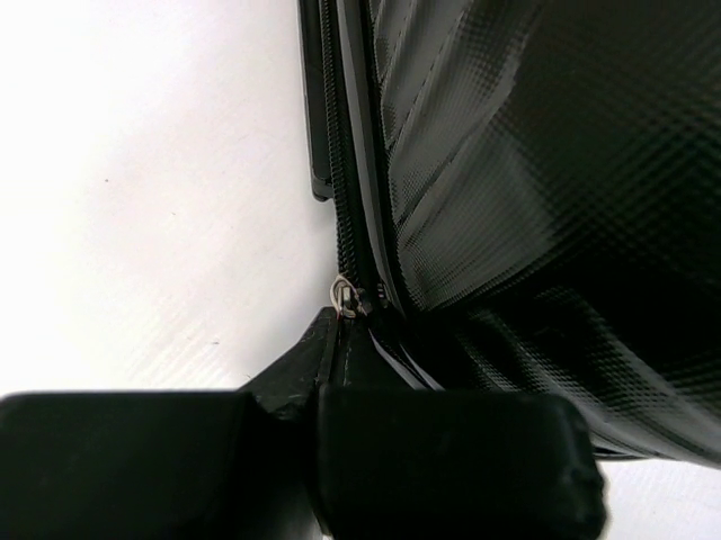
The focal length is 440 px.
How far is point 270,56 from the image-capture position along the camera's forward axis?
0.276 metres

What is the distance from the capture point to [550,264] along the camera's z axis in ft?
0.282

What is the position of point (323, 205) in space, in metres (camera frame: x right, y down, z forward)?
(-0.021, -0.038, 0.256)

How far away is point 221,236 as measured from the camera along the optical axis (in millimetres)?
242

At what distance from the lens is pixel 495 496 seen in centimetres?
2.9

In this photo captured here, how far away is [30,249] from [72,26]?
14.1 centimetres

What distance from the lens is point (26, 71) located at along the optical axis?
0.821 ft

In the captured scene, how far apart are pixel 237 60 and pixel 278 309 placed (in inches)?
6.29

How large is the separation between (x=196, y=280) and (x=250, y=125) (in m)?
0.099

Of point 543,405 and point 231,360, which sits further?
point 231,360

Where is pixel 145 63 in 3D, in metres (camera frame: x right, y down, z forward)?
(-0.129, -0.125, 0.263)

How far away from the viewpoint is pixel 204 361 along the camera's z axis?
0.223m

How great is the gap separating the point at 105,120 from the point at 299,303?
0.501 ft

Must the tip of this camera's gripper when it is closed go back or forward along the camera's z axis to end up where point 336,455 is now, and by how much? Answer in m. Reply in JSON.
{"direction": "back", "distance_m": 0.116}

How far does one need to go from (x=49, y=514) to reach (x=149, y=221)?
0.234 meters

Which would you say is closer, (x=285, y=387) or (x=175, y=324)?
(x=285, y=387)

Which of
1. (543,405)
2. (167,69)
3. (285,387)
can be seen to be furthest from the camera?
(167,69)

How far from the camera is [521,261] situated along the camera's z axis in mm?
93

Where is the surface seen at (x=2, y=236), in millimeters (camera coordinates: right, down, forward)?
(-184, -18, 224)

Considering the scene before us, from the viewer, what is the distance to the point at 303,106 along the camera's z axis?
0.271 meters

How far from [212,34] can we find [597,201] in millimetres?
277

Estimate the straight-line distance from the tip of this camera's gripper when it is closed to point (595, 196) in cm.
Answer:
9.4

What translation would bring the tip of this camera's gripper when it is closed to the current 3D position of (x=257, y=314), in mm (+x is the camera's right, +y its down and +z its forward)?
(-48, 6, 84)

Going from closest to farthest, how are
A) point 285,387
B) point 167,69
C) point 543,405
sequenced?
1. point 543,405
2. point 285,387
3. point 167,69

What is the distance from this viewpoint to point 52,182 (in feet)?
0.772

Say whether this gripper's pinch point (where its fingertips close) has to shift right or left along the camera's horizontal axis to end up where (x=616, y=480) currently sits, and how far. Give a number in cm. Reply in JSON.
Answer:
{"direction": "right", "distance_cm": 2.4}
